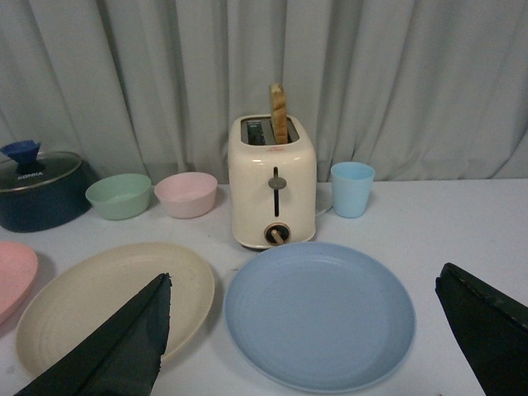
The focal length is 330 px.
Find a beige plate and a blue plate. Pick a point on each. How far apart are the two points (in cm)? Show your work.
Beige plate: pixel (74, 304), depth ≈ 42.3 cm
Blue plate: pixel (319, 317), depth ≈ 40.4 cm
Offset across the image ≈ 31.5 cm
Depth offset = 42.3 - 40.4 = 1.9 cm
Distance = sqrt(offset across the image^2 + depth offset^2) = sqrt(31.5^2 + 1.9^2) = 31.6 cm
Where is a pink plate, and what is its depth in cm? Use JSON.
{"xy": [19, 263], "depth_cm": 49.7}
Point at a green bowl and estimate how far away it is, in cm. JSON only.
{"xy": [107, 193], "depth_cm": 66.0}
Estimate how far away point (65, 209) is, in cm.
61.2
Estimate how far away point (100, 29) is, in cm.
54.4
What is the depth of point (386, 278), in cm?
43.3
